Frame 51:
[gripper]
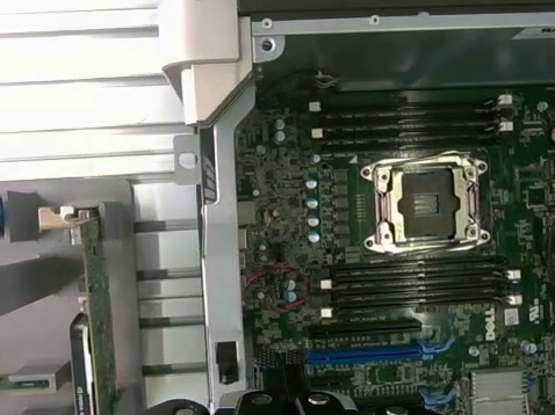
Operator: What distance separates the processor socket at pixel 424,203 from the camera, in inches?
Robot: Around 14.4 in
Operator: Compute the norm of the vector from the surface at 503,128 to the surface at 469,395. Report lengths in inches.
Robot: Around 8.4 in
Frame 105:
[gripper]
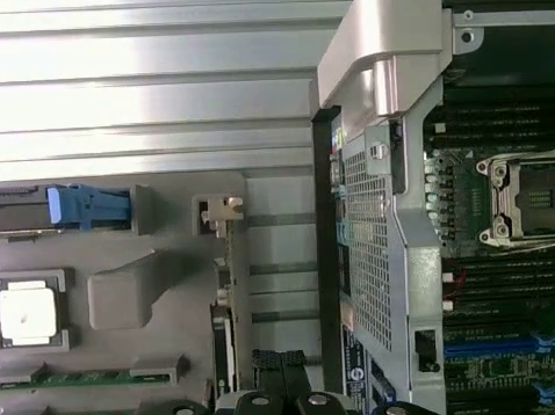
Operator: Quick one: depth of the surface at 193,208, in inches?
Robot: Around 13.0 in
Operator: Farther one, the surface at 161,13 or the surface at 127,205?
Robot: The surface at 161,13
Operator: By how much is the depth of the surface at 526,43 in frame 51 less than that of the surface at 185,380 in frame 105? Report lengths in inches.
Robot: 3.5 in
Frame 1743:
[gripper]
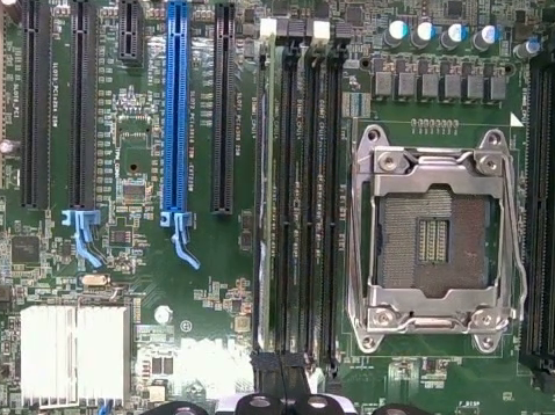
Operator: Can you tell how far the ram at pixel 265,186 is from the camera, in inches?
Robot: Around 8.1 in
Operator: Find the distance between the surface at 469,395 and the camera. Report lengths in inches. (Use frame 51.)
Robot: Around 14.5 in
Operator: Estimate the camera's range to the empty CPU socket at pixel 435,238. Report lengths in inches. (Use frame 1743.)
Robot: Around 8.2 in
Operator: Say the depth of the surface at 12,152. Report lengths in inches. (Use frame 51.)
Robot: Around 14.3 in
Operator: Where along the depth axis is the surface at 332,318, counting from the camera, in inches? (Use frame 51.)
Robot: Around 14.2 in
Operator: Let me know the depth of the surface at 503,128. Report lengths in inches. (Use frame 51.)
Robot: Around 14.0 in
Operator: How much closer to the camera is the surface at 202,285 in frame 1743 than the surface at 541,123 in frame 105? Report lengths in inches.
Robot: 6.6 in
